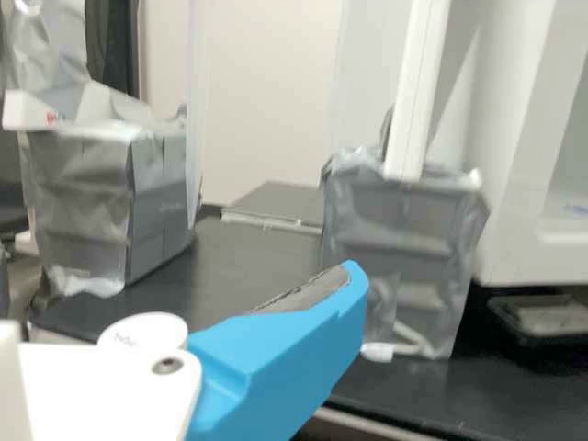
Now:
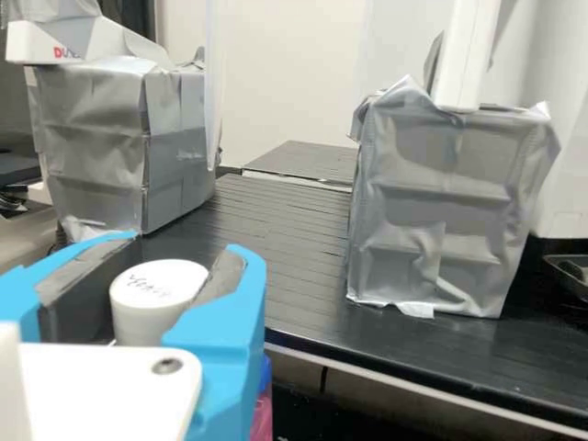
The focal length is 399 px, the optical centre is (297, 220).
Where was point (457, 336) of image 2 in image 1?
[414, 378]
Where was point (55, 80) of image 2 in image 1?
[47, 142]
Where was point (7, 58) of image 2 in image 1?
[4, 124]
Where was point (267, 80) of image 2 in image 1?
[247, 121]
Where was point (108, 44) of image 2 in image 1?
[97, 108]
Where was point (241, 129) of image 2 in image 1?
[221, 166]
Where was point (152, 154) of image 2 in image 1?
[136, 209]
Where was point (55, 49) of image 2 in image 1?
[48, 114]
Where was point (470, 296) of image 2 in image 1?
[424, 339]
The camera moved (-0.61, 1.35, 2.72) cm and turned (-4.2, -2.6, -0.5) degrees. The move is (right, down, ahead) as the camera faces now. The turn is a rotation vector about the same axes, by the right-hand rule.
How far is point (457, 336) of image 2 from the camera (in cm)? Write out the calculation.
Match in image 1: (414, 378)
Lens distortion: small
Corrected for the turn = (414, 378) rotated by (4.2, 2.6, 0.5) degrees = (429, 348)
Disparity in x = 429 - 457 = -28 px
Pixels from centre = 429 - 297 = 132 px
Depth = (focal length · move right - pixels from centre · move ahead) / disparity = (399 · (-0.61) - 132 · 2.72) / (-28) = (-243.39 - 359.04) / (-28) = -602.43 / (-28) = 21.5 cm
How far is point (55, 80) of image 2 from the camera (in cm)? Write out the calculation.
Match in image 1: (47, 142)
Lens distortion: small
Corrected for the turn = (47, 142) rotated by (4.2, 2.6, 0.5) degrees = (68, 112)
Disparity in y = 112 - 80 = 32 px
Pixels from centre = 112 - 220 = -108 px
Depth = (focal length · move down - pixels from centre · move ahead) / disparity = (399 · 1.35 - (-108) · 2.72) / 32 = (538.65 - (-293.76)) / 32 = 832.41 / 32 = 26.0 cm
